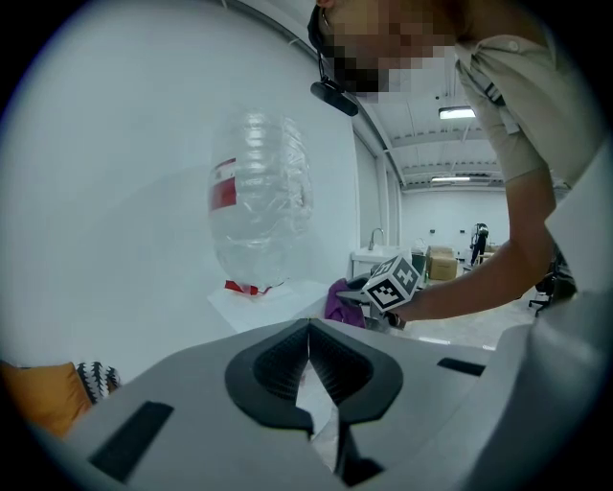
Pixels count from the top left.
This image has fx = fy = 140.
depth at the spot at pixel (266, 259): 29 centimeters
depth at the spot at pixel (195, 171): 40 centimeters
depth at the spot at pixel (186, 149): 37 centimeters
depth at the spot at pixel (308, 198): 34 centimeters
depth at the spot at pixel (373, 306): 28 centimeters
